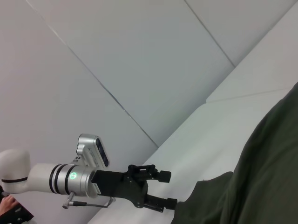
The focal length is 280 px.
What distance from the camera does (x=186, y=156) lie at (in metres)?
0.693

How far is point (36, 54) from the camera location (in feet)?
2.822

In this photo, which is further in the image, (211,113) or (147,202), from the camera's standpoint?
(211,113)

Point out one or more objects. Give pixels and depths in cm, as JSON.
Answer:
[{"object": "sleeve", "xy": [209, 201], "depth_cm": 46.5}]

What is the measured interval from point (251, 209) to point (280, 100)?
252 mm

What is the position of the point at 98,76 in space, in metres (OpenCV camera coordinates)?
(-0.172, -0.120, 0.916)

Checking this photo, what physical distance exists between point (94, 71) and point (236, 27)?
21.29 inches

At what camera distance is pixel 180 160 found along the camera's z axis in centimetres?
70.3

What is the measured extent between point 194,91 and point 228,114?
298 mm

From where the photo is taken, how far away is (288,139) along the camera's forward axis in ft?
1.376

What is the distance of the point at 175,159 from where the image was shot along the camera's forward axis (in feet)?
2.389

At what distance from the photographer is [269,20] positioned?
1.068 metres

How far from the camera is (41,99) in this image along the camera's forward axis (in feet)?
2.854

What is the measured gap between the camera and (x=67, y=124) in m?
0.895

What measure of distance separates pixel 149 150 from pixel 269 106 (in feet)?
1.561

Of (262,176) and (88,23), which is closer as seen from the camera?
(262,176)

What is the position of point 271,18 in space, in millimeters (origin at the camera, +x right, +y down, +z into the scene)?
(451, -358, 1071)

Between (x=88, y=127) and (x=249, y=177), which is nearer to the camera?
(x=249, y=177)
